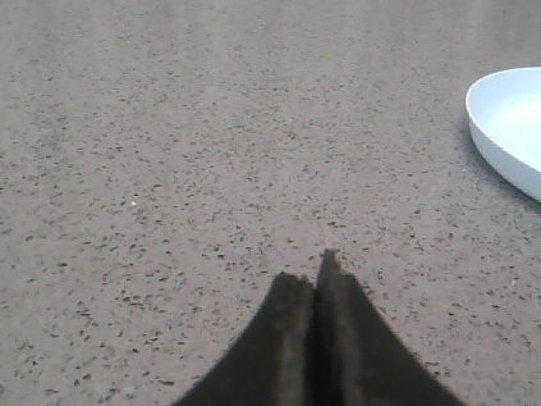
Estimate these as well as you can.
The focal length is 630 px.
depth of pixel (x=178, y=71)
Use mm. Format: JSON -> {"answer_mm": 392}
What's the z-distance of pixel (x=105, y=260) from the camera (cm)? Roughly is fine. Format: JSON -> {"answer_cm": 23}
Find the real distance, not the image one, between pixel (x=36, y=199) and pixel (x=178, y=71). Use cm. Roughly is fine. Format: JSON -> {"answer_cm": 16}
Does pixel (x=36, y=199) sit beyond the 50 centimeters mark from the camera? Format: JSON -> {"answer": false}
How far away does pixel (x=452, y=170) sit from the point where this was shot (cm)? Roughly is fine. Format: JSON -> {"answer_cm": 31}
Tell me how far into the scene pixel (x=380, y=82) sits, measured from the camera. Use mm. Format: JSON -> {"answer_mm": 404}
